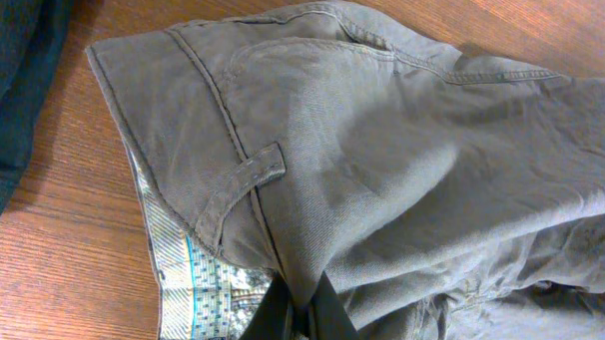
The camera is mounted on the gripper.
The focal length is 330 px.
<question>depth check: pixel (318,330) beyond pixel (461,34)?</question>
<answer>no</answer>
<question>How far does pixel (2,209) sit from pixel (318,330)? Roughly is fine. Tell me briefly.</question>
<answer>21cm</answer>
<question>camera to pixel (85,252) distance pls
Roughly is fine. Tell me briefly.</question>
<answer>Maybe 20cm.</answer>
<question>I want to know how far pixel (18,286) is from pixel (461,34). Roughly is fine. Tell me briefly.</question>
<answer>That's roughly 38cm.</answer>
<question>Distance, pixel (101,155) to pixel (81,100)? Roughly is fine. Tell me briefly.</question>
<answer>Somewhere around 4cm.</answer>
